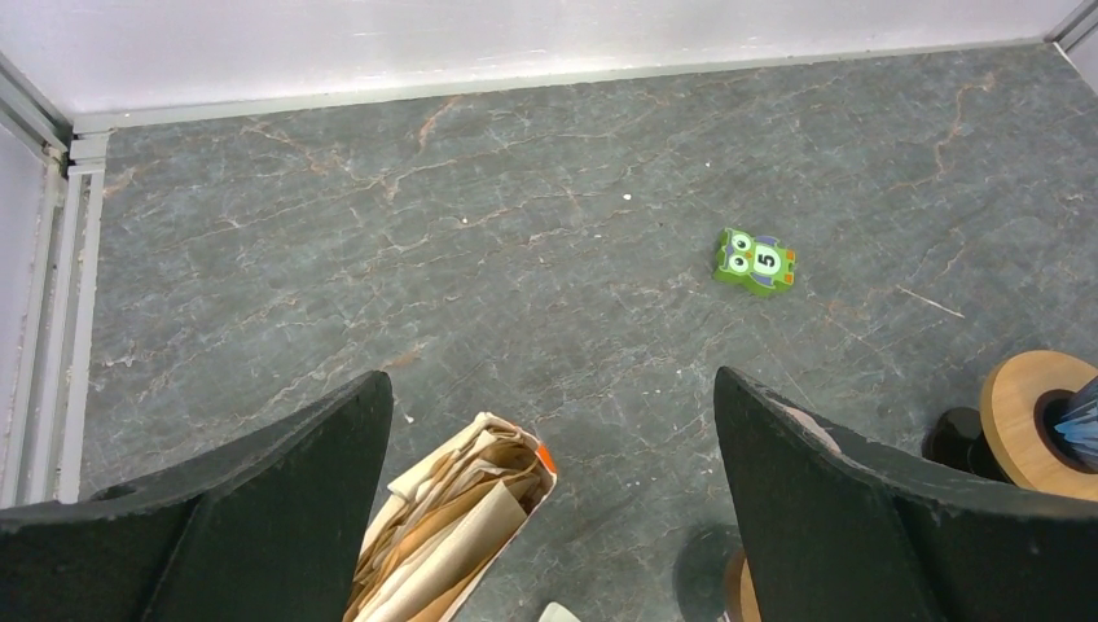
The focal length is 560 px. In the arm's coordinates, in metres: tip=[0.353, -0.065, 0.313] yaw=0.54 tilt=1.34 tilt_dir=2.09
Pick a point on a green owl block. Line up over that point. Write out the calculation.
Green owl block: at (756, 264)
Where the gripper would land: (522, 487)
Offset right in the picture ≈ 0.213 m
Offset up in the picture ≈ 0.212 m
Picture right, in the arm's axes = (cos(yaw), sin(yaw)) = (cos(0.54), sin(0.54)) = (0.858, 0.514)
Picture up, in the arm's axes = (-sin(yaw), cos(yaw)) = (-0.514, 0.858)
Move = offset right × picture right + offset up × picture up = 0.213 × (0.858, 0.514) + 0.212 × (-0.514, 0.858) = (0.074, 0.291) m
Target = tip + move = (0.353, -0.065) + (0.074, 0.291) = (0.427, 0.226) m
Length of the move = √(0.074² + 0.291²) = 0.300 m
Lined up before moving (within 0.02 m)? 0.300 ≥ 0.02, so no
